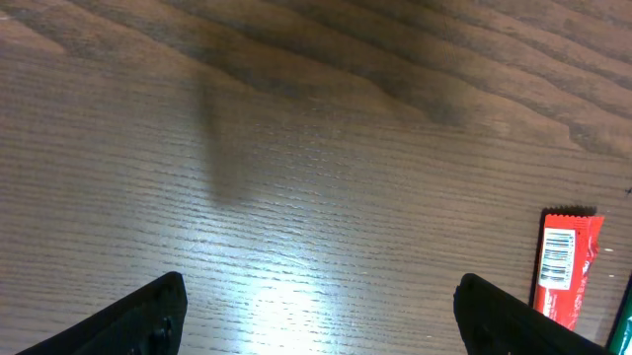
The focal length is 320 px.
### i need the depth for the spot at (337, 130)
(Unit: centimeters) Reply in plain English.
Close to 15.2 cm.

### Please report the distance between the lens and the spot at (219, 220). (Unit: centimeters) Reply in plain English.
I'd say 15.5 cm.

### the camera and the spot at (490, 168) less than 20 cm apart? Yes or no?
yes

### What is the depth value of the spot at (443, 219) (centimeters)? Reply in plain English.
Depth: 16.8 cm.

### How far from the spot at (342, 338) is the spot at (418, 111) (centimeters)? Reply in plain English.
Roughly 12.8 cm.

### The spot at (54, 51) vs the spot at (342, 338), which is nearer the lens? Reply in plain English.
the spot at (54, 51)

